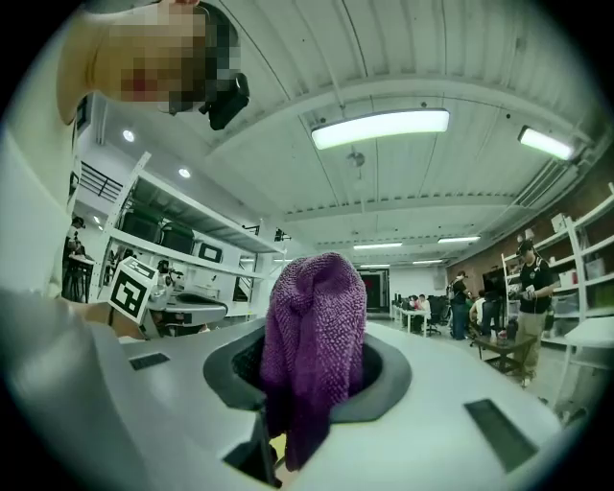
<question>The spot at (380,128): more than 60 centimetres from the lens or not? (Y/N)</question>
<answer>Y</answer>
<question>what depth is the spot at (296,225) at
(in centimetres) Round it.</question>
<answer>366 centimetres</answer>
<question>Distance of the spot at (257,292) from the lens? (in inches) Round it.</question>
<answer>86 inches</answer>
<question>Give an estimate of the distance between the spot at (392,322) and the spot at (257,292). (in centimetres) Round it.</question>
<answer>578 centimetres</answer>
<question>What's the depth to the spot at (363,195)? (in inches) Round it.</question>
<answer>83 inches</answer>
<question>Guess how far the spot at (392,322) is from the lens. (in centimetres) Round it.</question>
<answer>512 centimetres</answer>
